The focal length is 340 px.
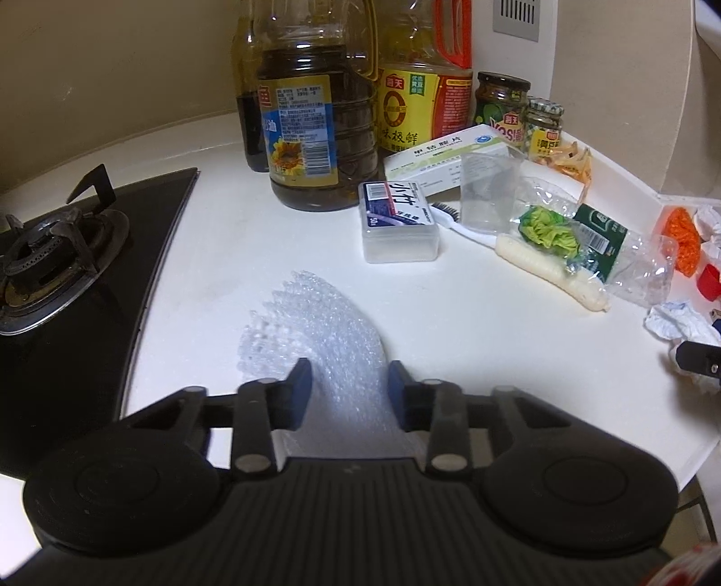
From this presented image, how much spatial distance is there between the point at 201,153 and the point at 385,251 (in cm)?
37.7

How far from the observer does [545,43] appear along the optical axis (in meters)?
0.315

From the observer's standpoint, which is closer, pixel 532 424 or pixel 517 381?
pixel 532 424

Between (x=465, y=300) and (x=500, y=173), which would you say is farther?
(x=500, y=173)

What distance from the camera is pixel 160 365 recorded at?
0.186 metres

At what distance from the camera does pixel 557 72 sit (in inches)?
13.26

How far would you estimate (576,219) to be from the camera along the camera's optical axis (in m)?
0.247

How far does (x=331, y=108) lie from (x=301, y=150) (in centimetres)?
4.4

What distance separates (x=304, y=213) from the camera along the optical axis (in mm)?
306

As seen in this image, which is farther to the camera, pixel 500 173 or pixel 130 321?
pixel 500 173

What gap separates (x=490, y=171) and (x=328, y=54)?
173 millimetres

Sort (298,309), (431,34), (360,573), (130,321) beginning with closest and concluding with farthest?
1. (360,573)
2. (298,309)
3. (130,321)
4. (431,34)

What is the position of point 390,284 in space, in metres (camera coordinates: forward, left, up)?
(0.234, -0.027, 0.001)

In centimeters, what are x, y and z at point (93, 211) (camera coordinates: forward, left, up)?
(30.6, 30.8, 8.9)

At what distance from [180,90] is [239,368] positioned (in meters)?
0.447

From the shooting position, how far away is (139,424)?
71 millimetres

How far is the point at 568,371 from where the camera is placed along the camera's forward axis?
171 millimetres

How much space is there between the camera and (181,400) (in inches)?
3.30

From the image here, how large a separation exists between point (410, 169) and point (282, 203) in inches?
5.09

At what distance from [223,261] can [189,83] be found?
34.0 cm

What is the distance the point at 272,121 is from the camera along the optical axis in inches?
9.98

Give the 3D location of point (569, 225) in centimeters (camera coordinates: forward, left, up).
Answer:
(21.4, -16.5, 4.6)

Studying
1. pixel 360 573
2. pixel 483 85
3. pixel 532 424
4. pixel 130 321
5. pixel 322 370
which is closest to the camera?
pixel 360 573
